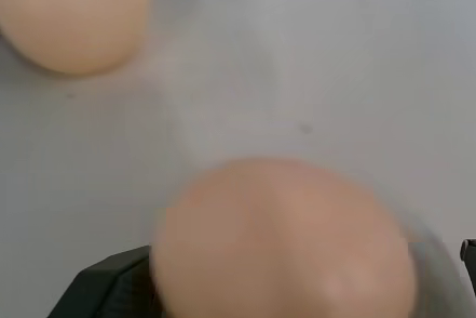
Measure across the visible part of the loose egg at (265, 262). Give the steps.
Real size ≈ 5.9 cm
Endpoints: (156, 233), (413, 303)
Size in the image = √((413 - 156)² + (303 - 233)²) = 266 px
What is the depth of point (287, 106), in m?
0.143
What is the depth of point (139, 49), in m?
0.155
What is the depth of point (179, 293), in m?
0.079
